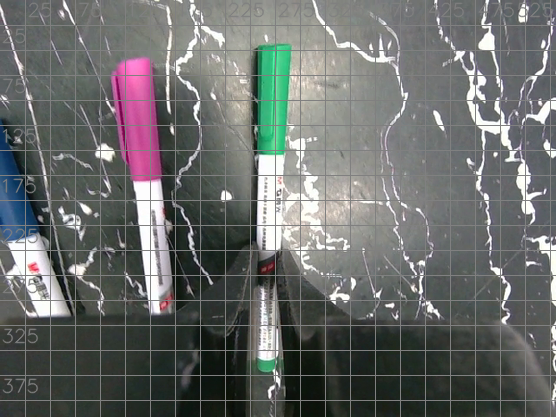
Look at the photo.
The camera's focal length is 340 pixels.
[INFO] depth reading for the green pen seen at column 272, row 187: 134 mm
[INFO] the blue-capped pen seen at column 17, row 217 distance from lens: 118 mm
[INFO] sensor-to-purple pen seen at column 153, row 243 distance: 130 mm
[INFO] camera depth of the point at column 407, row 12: 139 mm
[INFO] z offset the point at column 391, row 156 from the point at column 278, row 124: 27 mm
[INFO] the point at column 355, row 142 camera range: 148 mm
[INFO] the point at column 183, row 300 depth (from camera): 149 mm
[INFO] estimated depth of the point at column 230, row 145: 137 mm
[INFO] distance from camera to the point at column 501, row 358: 31 mm
